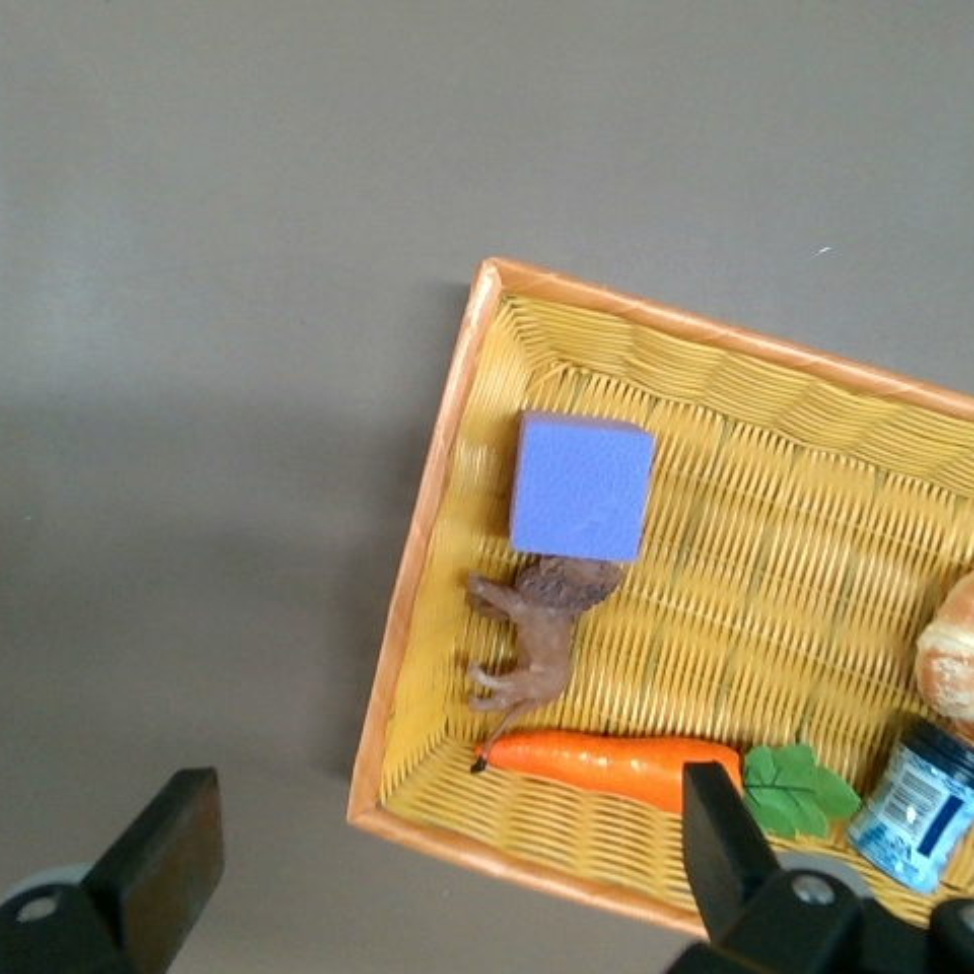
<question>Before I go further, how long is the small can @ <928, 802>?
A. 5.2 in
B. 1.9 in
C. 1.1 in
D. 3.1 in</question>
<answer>D.</answer>
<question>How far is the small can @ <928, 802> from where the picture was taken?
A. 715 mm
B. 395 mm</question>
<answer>B.</answer>
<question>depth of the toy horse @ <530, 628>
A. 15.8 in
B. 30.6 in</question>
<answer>A.</answer>
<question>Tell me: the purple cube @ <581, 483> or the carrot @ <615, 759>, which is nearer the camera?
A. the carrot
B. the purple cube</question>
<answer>B.</answer>
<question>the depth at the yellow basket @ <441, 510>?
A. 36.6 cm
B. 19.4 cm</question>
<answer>A.</answer>
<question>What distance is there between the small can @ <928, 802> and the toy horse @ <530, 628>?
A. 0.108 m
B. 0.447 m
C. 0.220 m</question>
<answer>C.</answer>
